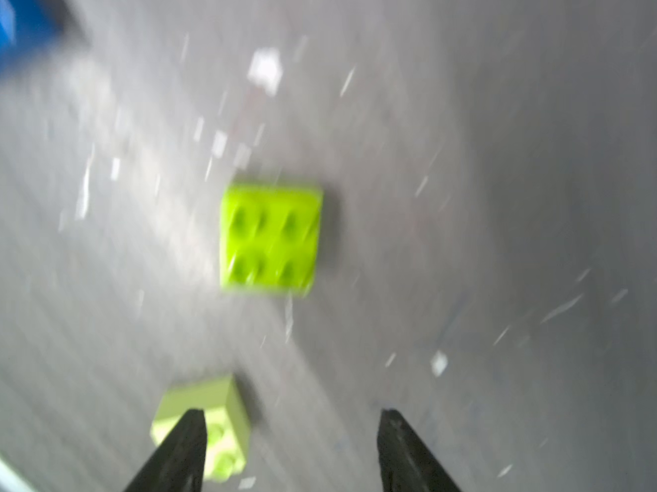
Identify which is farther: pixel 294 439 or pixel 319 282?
pixel 294 439

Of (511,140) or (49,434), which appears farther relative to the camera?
(49,434)

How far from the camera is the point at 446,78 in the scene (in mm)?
117

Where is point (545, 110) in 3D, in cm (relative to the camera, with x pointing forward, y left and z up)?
(12.4, -7.7, 4.6)

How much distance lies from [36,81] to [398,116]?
0.125 m

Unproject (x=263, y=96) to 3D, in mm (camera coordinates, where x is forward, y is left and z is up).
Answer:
(113, 23, 48)

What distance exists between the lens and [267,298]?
14.1 centimetres

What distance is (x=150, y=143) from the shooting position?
114mm

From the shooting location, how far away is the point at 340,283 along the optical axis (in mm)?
141

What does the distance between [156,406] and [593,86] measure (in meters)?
0.217

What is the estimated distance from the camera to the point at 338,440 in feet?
0.564

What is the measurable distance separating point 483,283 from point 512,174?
0.043 meters

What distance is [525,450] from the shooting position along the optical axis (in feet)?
0.605

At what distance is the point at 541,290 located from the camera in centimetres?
15.1

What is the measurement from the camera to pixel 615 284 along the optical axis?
6.04 inches

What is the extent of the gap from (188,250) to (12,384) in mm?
107

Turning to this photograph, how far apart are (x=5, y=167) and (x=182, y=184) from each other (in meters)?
0.064

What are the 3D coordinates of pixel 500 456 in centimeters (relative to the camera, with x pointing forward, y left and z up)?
(18.5, -8.9, -10.2)

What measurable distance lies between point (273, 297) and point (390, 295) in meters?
0.049

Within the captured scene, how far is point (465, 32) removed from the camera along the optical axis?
113mm

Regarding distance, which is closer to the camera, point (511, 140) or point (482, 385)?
point (511, 140)
